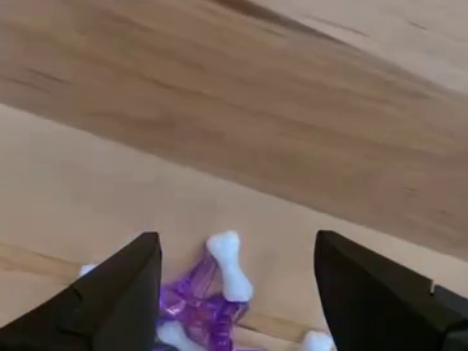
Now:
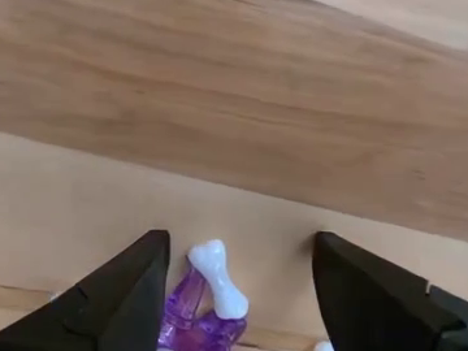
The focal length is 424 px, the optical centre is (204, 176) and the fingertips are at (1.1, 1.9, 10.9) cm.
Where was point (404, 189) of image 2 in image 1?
[399, 203]
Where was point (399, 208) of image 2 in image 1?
[392, 220]
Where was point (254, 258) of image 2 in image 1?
[263, 250]
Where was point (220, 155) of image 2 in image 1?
[243, 159]
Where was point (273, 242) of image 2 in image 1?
[281, 237]
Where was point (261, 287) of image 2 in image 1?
[266, 277]
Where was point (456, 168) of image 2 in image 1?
[446, 190]
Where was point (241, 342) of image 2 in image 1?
[241, 324]
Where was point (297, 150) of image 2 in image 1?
[309, 161]
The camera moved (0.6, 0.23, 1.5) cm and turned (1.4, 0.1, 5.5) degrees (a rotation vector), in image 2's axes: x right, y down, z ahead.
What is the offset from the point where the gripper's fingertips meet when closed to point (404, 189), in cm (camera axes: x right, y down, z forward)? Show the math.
Same point in image 1: (399, 203)
Lens distortion: small
Without the rotation = (399, 203) rotated by (-1.4, -0.1, -5.5) degrees = (401, 195)
Parallax in y = 195 - 189 = 6 px, too small to triangulate
Depth by eye ≈ 10.1 cm
Right of the camera = (x - centre x) × depth / focal length = (404 - 204) × 10.1 / 424 = 4.8 cm
Down from the camera = (y - centre y) × depth / focal length = (189 - 176) × 10.1 / 424 = 0.3 cm
Offset = (right, down, depth) - fingertips = (4.8, 0.3, 10.1) - (1.1, 1.9, 10.9) = (3.7, -1.6, -0.8) cm
Between the fingers? maybe
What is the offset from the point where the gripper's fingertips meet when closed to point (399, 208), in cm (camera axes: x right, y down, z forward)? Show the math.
Same point in image 1: (392, 220)
Lens distortion: small
Without the rotation = (392, 220) rotated by (-1.4, -0.1, -5.5) degrees = (395, 212)
Parallax in x = 395 - 399 = -4 px, too small to triangulate
Depth by eye ≈ 10.3 cm
Right of the camera = (x - centre x) × depth / focal length = (399 - 204) × 10.3 / 424 = 4.7 cm
Down from the camera = (y - centre y) × depth / focal length = (208 - 176) × 10.3 / 424 = 0.8 cm
Offset = (right, down, depth) - fingertips = (4.7, 0.8, 10.3) - (1.1, 1.9, 10.9) = (3.6, -1.1, -0.6) cm
Between the fingers? maybe
